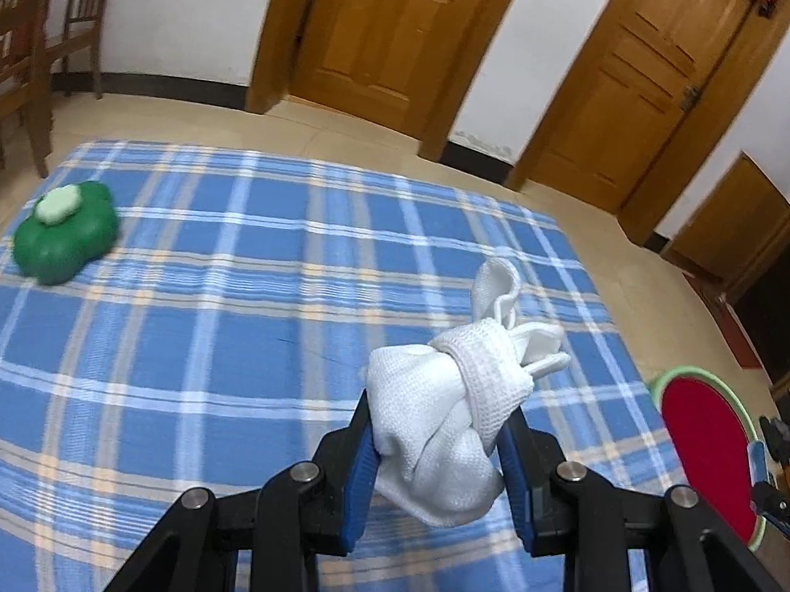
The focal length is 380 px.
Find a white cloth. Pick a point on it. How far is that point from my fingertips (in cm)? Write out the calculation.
Where the fingertips would meet: pixel (444, 401), depth ≈ 13.1 cm
White cloth: pixel (441, 400), depth ≈ 9.5 cm
Ahead = object depth - fingertip depth = 9.5 - 13.1 = -3.6 cm
Right of the fingertips ≈ -0.1 cm
Down from the fingertips ≈ -1.0 cm
Straight-line distance = sqrt(ahead^2 + right^2 + down^2) = sqrt((-3.6)^2 + (-0.1)^2 + (-1.0)^2) = 3.7 cm
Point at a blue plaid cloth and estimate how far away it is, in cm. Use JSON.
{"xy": [204, 352], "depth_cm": 17.7}
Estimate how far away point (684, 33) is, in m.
1.340
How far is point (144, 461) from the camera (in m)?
0.125
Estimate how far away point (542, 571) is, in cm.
16.2
